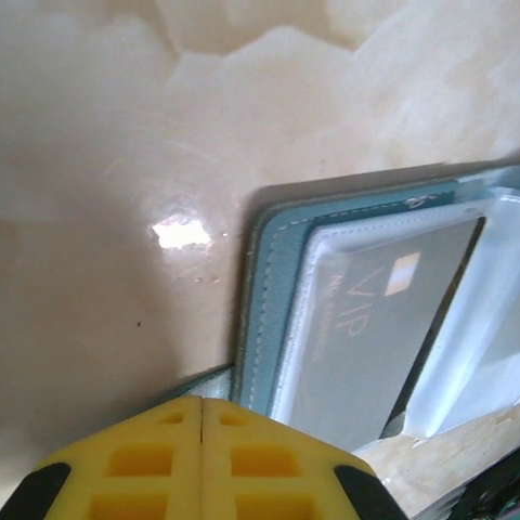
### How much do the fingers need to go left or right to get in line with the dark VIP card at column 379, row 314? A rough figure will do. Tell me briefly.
Something like 0.05 m to the right.

